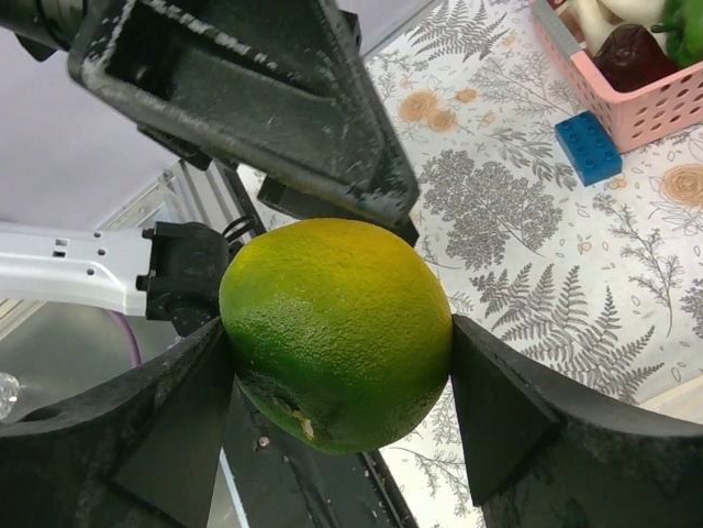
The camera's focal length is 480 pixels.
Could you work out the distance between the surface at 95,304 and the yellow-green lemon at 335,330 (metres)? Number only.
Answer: 0.339
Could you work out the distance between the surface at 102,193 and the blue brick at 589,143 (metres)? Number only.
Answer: 0.625
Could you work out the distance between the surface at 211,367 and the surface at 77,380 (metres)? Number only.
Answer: 0.585
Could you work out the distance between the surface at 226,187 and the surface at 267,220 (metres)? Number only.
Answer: 0.098
